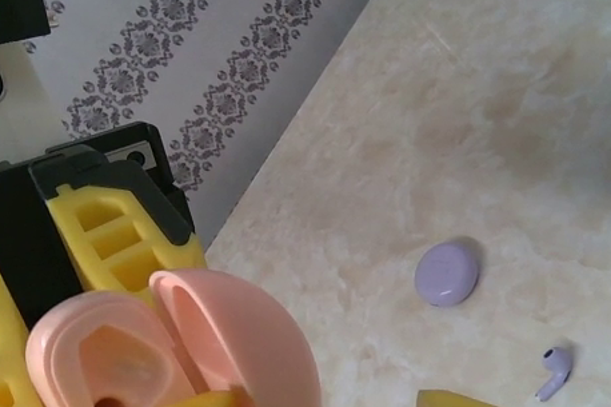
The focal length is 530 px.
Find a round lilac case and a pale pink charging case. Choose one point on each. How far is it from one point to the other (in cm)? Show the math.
Round lilac case: at (447, 271), depth ≈ 38.3 cm
Pale pink charging case: at (112, 359), depth ≈ 9.2 cm
Difference in the image plane ≈ 12.8 cm
Depth difference = 38.3 − 9.2 = 29.1 cm
Straight-line distance = √(difference in the image plane² + depth difference²) = √(12.8² + 29.1²) = 31.8 cm
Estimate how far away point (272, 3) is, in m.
0.762
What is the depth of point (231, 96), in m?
0.764
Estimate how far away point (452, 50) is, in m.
0.549
